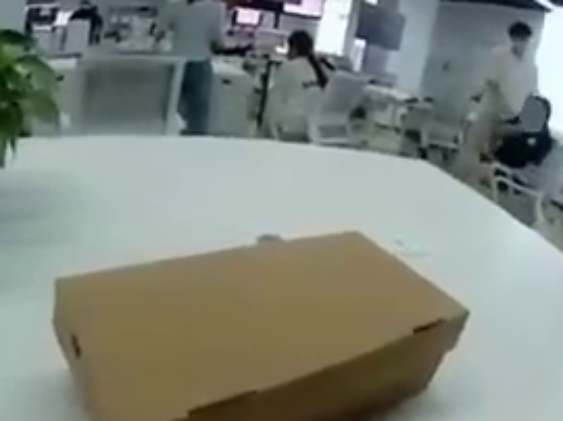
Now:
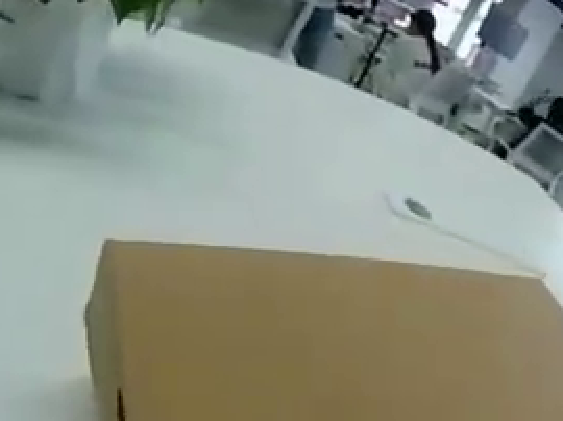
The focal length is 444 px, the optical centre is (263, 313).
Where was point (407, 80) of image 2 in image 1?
[300, 102]
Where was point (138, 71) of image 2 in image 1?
[16, 193]
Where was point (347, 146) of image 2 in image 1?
[205, 203]
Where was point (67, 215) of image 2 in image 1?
out of view
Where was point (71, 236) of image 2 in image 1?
out of view
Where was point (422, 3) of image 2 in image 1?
[296, 24]
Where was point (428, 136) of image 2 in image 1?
[300, 160]
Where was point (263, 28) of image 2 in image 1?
[148, 99]
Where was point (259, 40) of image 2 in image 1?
[145, 113]
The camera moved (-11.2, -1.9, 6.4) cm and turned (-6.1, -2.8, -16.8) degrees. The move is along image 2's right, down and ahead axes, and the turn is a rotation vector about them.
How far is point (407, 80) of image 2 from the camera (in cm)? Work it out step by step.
In image 1: (300, 102)
Lens distortion: too large to triangulate
Depth ≈ 246.3 cm
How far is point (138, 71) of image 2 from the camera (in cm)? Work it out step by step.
In image 1: (16, 193)
Lens distortion: too large to triangulate
Depth ≈ 54.8 cm
